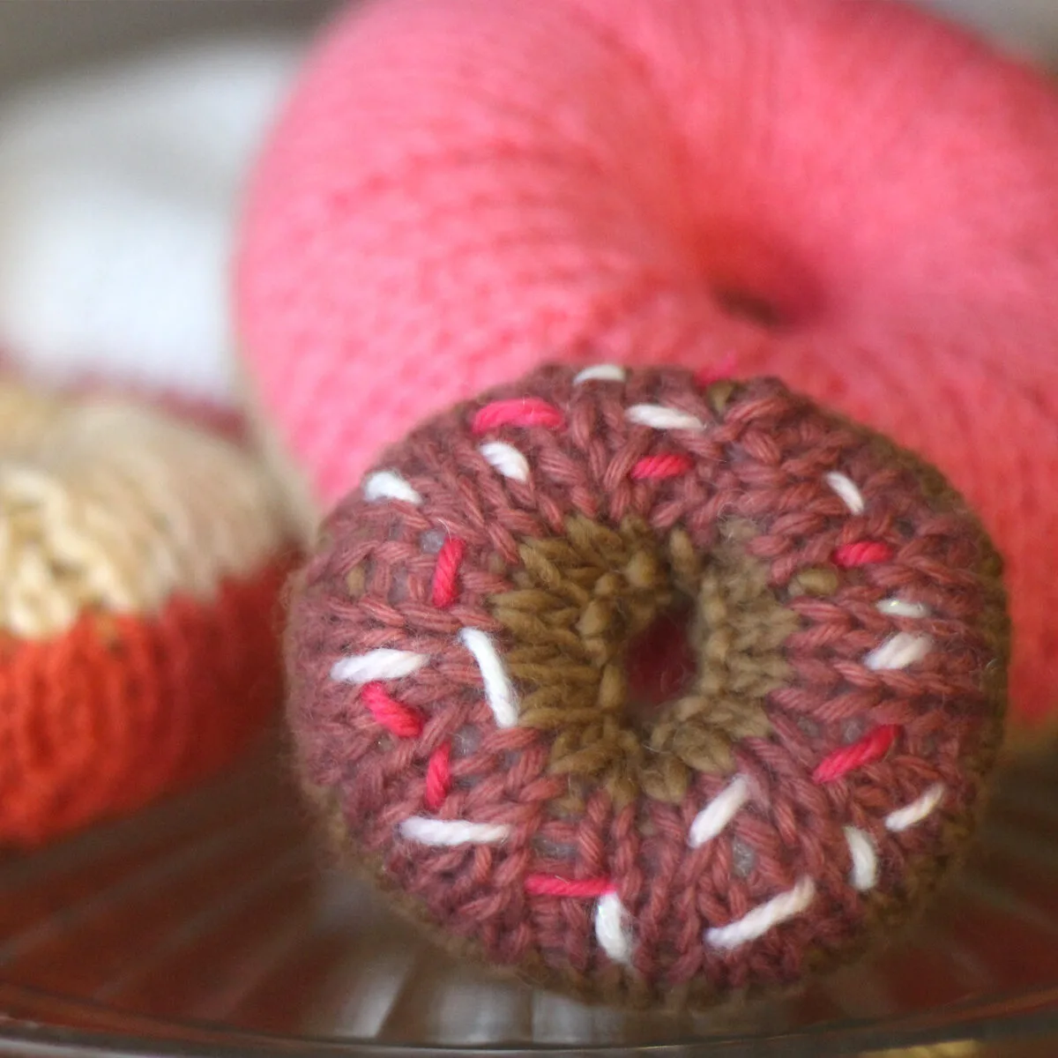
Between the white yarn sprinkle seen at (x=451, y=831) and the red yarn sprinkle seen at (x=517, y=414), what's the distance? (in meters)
0.036 meters
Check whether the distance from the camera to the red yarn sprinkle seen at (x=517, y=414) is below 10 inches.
yes
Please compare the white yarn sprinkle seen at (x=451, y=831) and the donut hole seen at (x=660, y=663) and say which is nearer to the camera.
the white yarn sprinkle
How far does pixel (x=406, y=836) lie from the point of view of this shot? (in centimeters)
14.6 centimeters
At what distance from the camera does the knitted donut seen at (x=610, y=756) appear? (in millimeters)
146 millimeters
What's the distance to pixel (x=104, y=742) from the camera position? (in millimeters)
184 millimeters
